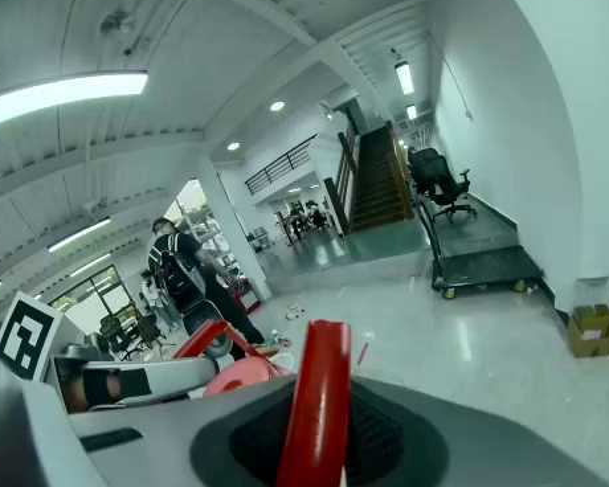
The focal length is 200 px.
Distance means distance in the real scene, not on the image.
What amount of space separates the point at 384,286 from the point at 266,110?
299.77 inches

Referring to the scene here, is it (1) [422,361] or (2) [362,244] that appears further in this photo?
(2) [362,244]

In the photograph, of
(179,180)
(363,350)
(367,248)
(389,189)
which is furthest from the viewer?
(389,189)

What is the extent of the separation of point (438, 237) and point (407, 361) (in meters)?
1.605

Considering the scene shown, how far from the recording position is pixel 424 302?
5.014 ft

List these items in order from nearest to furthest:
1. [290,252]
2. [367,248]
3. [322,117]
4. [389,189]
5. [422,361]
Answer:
[422,361] → [367,248] → [389,189] → [290,252] → [322,117]

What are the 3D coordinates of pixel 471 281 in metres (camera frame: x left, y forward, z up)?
(-1.292, 1.235, -0.250)

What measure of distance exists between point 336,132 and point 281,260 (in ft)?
12.915

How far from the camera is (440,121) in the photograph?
148.03 inches

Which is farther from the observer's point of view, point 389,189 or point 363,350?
point 389,189

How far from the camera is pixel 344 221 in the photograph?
14.001 ft

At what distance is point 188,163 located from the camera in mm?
3284

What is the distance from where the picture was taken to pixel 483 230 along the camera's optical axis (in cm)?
168.7

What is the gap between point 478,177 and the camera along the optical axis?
2.336 m

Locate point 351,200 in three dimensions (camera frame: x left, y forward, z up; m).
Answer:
(-1.148, 4.916, 1.084)

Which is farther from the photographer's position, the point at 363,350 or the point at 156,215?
the point at 156,215

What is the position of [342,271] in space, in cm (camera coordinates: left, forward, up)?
(-48.5, 253.0, -36.2)

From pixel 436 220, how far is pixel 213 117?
353.6 cm

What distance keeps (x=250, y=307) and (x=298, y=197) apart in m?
7.227

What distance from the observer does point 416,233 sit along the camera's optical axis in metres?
2.513

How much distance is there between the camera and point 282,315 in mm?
2533

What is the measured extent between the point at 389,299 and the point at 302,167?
736.8 cm

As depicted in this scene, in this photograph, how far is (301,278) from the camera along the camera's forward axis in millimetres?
2968
